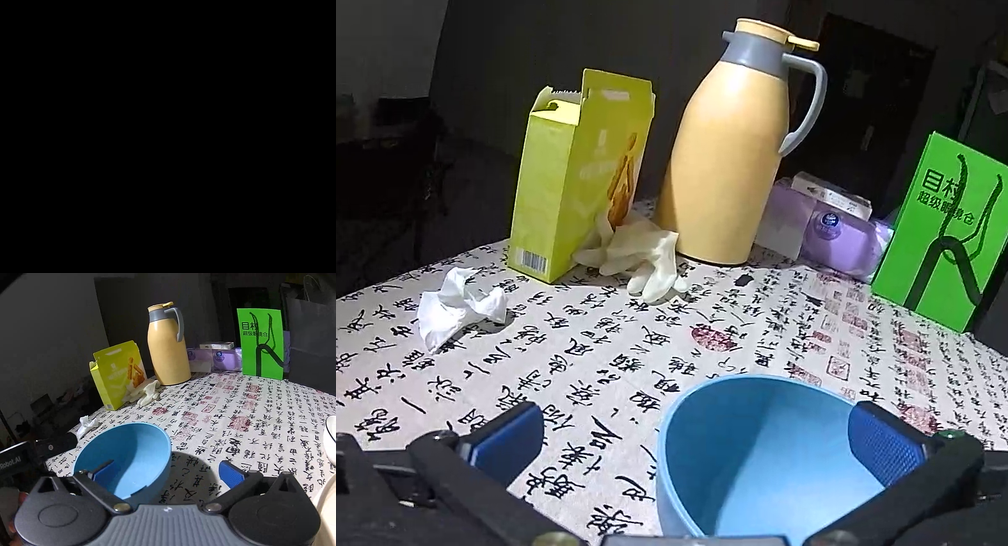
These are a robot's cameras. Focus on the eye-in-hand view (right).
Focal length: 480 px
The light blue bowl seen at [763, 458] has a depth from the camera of 0.28 metres.
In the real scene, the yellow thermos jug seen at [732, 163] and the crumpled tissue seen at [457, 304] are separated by 0.37 metres, point to point.
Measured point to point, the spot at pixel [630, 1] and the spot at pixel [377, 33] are 1.61 metres apart.
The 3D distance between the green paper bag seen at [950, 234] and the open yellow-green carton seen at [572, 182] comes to 0.56 metres.
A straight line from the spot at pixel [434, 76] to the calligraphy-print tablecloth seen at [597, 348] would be 2.82 metres long.
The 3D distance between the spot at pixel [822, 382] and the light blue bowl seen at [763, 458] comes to 0.17 metres.
